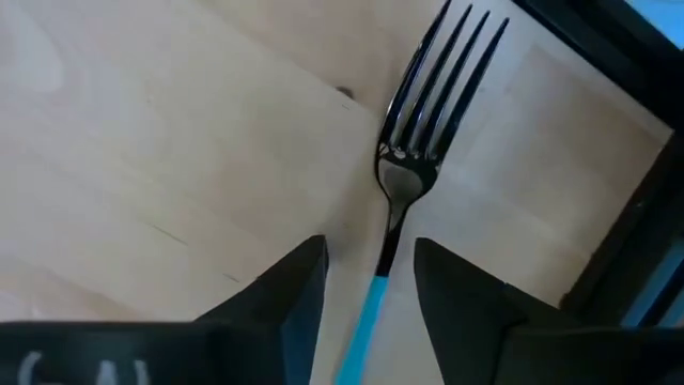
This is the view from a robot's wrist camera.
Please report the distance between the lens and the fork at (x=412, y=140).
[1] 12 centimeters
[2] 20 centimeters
1
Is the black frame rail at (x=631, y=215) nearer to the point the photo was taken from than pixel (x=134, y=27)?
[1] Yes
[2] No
2
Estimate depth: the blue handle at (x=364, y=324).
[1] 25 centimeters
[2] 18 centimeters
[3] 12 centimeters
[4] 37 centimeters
3
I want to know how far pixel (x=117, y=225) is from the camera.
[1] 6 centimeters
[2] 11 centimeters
2
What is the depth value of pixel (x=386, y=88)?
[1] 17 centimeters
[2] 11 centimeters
2
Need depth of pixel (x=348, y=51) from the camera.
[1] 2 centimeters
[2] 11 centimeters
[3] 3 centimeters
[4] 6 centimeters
2
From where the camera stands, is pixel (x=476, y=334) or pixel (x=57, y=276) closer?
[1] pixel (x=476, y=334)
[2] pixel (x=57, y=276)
1
